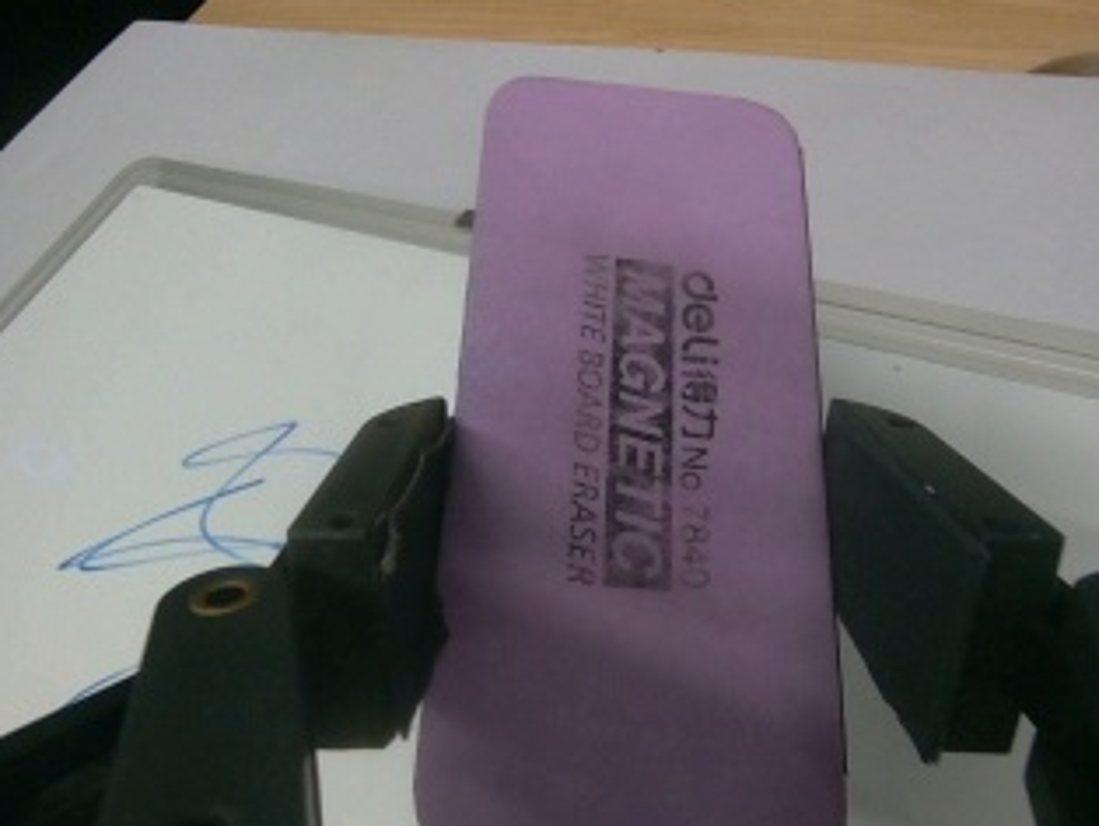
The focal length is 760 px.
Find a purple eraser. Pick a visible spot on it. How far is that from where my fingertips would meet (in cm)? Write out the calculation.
Where the fingertips would meet: at (619, 464), depth ≈ 11.2 cm
Purple eraser: at (628, 719), depth ≈ 8.3 cm
Ahead = object depth - fingertip depth = 8.3 - 11.2 = -2.9 cm
Right of the fingertips ≈ -0.1 cm
Down from the fingertips ≈ 2.6 cm
Straight-line distance = sqrt(ahead^2 + right^2 + down^2) = sqrt((-2.9)^2 + (-0.1)^2 + 2.6^2) = 3.9 cm
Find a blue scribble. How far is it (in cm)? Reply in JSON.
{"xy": [176, 533], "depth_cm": 24.2}
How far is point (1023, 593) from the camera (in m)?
0.067
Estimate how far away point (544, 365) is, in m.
0.096
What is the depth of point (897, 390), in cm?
18.9
